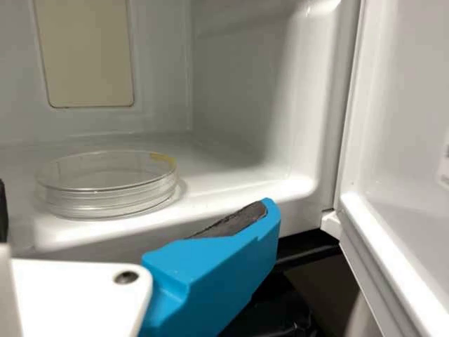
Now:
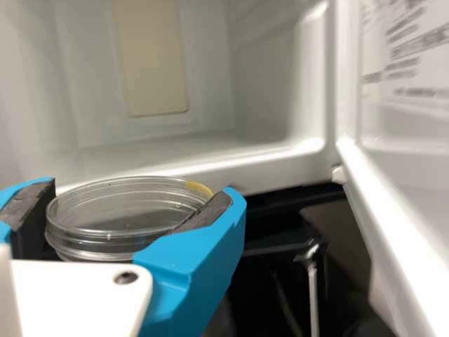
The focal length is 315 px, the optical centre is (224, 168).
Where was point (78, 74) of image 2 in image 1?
out of view
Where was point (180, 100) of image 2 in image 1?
[124, 92]
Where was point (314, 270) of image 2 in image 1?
out of view
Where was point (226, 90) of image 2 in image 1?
[183, 84]
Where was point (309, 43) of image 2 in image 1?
[310, 46]
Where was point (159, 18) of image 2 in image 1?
out of view
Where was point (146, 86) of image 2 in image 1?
[77, 69]
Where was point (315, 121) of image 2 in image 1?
[308, 153]
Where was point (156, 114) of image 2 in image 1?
[89, 106]
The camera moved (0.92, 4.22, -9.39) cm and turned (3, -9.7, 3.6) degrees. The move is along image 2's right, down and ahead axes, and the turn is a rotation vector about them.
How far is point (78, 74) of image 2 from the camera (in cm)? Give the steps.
Same point in image 1: out of view, so can't triangulate
Estimated depth ~ 49.2 cm
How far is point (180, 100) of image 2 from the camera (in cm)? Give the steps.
Same point in image 1: (124, 92)
Lens distortion: small
With the camera's turn undone = (124, 92) rotated by (-3, 9.7, -3.6) degrees = (177, 116)
Shift in y = 116 - 100 = 16 px
Pixels from centre = 116 - 168 = -52 px
Depth = (focal length * move down - pixels from centre * move ahead) / shift = (315 * 4.22 - (-52) * (-9.39)) / 16 = (1329.3 - 488.28) / 16 = 841.02 / 16 = 52.6 cm
